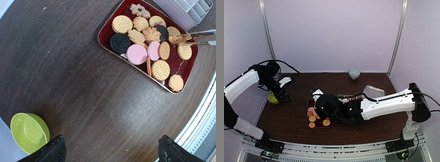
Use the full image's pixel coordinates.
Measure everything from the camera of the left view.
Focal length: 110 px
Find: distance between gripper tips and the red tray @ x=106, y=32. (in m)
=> 0.223
